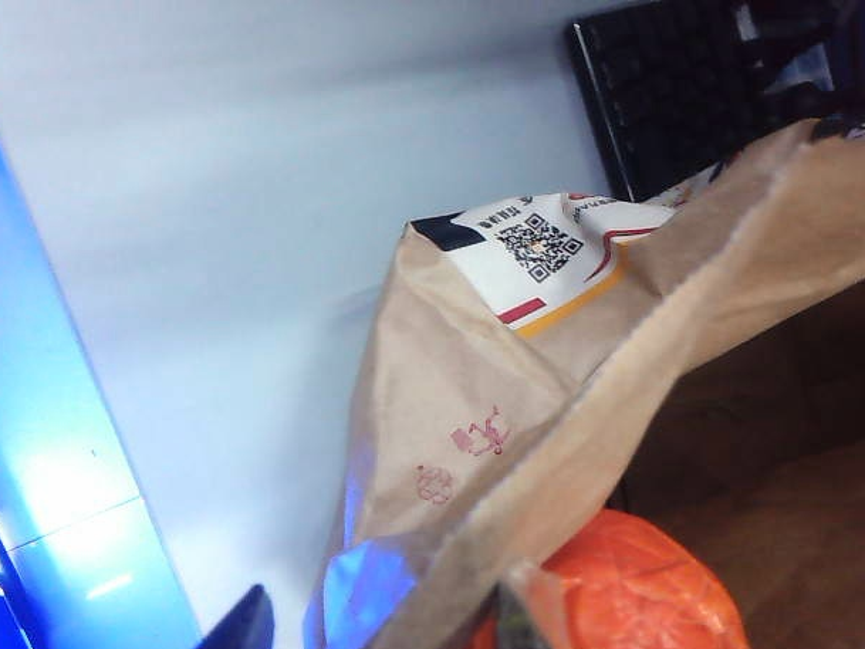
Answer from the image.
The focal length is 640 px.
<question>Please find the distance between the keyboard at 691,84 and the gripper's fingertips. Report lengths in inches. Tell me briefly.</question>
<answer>From the end effector fingertips to the keyboard at 691,84 it is 15.9 inches.</answer>
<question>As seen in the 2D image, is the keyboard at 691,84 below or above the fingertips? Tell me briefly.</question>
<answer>In the 2D image, the keyboard at 691,84 is above the fingertips.</answer>
